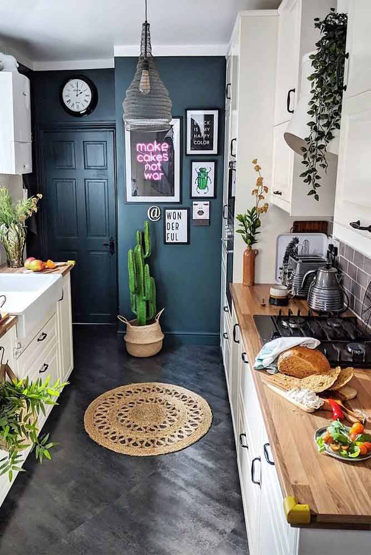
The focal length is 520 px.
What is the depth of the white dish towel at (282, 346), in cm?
203.9
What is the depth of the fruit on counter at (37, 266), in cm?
368.4
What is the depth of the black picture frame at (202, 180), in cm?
449.2
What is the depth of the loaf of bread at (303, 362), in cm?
195.5
